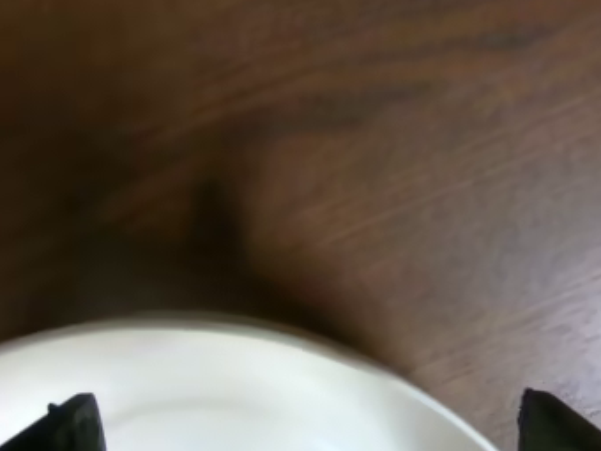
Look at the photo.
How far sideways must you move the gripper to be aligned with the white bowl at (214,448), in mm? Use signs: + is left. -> +25
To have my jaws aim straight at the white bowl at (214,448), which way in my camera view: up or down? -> down
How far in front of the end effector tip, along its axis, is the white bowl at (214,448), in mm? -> 57
